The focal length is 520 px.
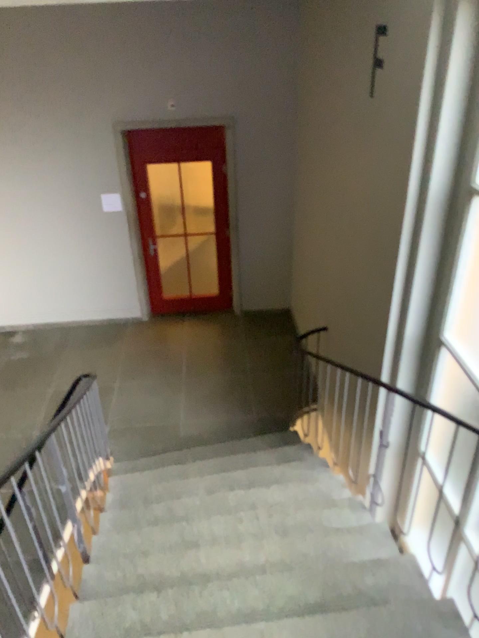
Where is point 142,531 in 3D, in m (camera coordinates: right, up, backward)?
(-0.56, -1.27, -3.02)

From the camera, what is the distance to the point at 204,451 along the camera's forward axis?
4.36 metres

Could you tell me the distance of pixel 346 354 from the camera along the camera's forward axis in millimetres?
4137

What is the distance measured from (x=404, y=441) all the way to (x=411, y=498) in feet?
1.22

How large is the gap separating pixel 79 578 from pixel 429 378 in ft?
7.23

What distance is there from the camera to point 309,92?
4.93 metres

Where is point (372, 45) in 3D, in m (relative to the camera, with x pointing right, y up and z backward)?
(0.81, 1.63, -3.18)

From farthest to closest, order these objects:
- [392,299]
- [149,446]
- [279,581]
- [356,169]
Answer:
1. [149,446]
2. [356,169]
3. [392,299]
4. [279,581]

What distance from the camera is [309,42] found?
4871 millimetres

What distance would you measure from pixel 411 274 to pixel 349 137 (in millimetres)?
1313

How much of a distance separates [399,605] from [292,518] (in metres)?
0.91

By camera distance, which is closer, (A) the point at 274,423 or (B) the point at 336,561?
(B) the point at 336,561

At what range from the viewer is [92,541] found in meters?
2.96

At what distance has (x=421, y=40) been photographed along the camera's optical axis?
244 cm

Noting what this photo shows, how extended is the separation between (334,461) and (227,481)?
860 millimetres

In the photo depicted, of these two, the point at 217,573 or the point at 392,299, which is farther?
the point at 392,299

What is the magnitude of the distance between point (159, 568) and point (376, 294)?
2.10 metres

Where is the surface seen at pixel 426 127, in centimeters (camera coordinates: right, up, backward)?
(93, 92, -258)

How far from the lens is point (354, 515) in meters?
2.97

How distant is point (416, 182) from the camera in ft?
8.96

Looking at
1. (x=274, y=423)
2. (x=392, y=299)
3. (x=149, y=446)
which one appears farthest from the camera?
(x=274, y=423)

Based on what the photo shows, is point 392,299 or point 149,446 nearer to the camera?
point 392,299

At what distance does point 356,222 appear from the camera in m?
3.72
